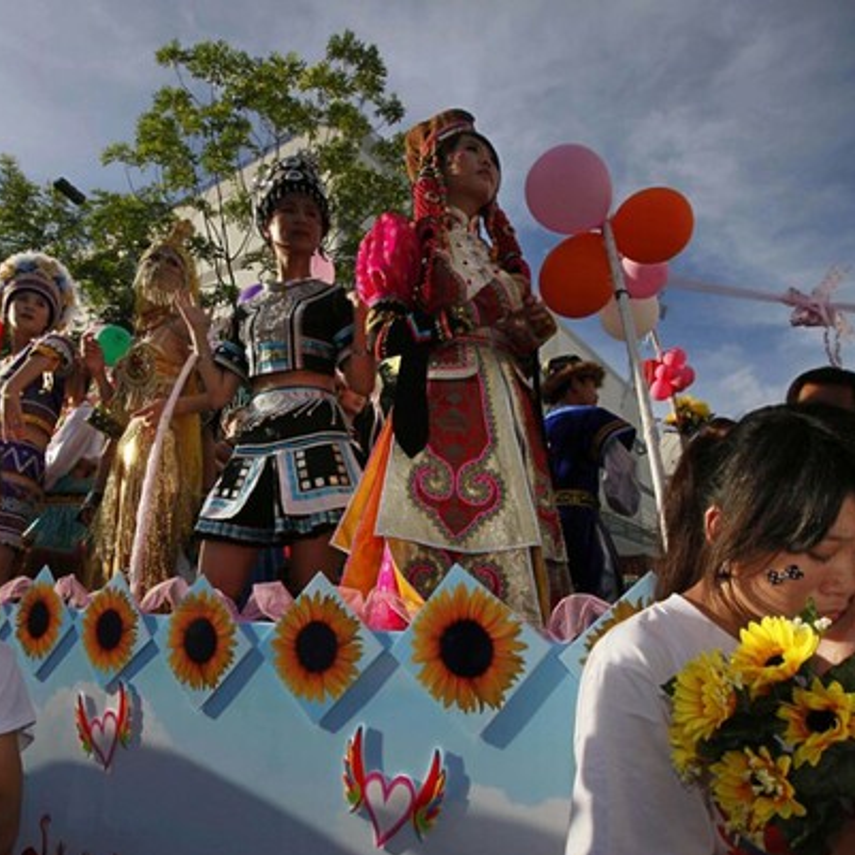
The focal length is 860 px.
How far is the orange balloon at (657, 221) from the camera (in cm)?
294.1
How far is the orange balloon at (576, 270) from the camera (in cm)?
300.0
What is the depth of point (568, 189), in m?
2.86
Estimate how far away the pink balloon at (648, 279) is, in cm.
370.7
